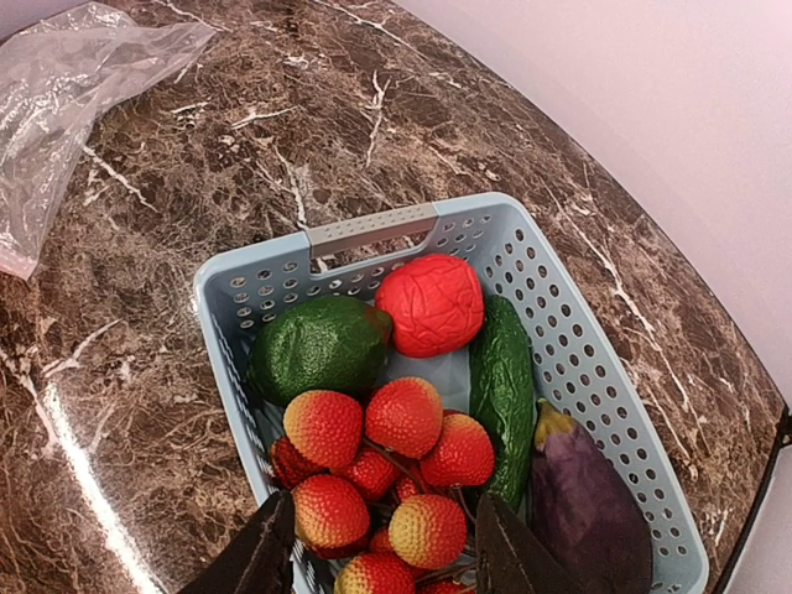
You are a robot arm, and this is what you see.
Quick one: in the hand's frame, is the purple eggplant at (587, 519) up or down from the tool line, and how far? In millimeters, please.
Down 111 mm.
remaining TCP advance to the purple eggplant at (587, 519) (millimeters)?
64 mm.
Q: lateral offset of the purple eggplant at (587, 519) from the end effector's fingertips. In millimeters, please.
Right 114 mm.
